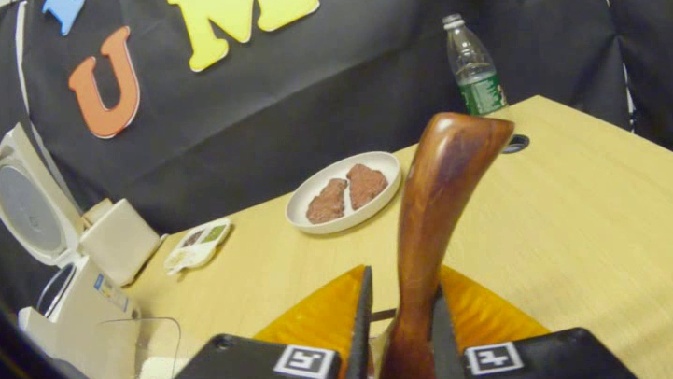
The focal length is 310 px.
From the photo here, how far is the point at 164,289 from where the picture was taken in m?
0.45

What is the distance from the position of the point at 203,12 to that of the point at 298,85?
1.110 ft

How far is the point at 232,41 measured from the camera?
577 mm

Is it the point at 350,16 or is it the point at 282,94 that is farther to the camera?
the point at 282,94

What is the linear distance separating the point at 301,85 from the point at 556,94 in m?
0.62

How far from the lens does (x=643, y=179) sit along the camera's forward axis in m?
0.17

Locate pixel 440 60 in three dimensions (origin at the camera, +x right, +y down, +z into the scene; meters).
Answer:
(0.214, -0.309, 0.551)

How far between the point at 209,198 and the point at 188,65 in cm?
38.2

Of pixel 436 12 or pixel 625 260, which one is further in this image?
pixel 436 12

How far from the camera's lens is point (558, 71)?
1.693 feet

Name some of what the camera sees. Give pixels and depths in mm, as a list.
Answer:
- wooden spoon [436, 219]: 93 mm

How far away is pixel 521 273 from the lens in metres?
0.20

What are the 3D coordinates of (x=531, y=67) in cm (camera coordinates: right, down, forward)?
(44.5, -31.2, 52.6)

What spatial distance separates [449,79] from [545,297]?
551 millimetres

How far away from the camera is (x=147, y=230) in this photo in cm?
66.7

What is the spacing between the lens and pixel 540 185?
27.1 centimetres

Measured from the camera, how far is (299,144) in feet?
2.19

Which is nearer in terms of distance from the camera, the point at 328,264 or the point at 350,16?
the point at 328,264
